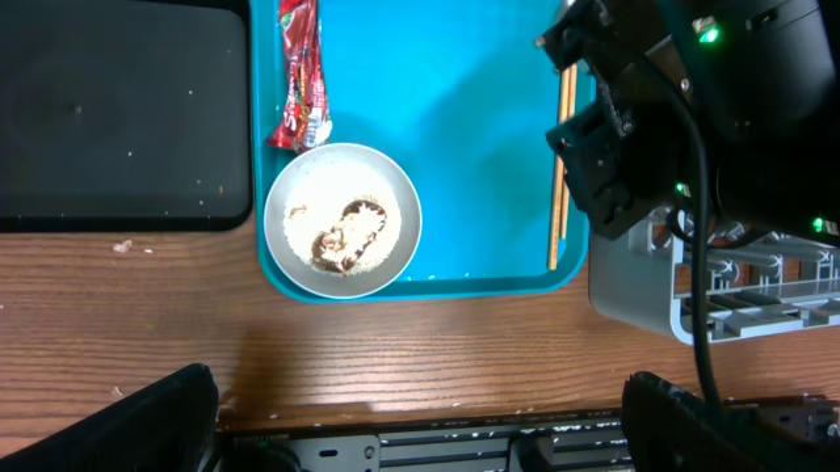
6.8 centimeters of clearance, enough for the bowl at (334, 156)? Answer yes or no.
no

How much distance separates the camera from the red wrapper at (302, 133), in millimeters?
The camera is 316 millimeters from the red wrapper at (302, 133).

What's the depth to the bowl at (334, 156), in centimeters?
It's about 33.6 centimeters away.

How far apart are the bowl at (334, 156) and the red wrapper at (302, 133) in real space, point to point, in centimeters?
My estimate is 3.1 centimeters.

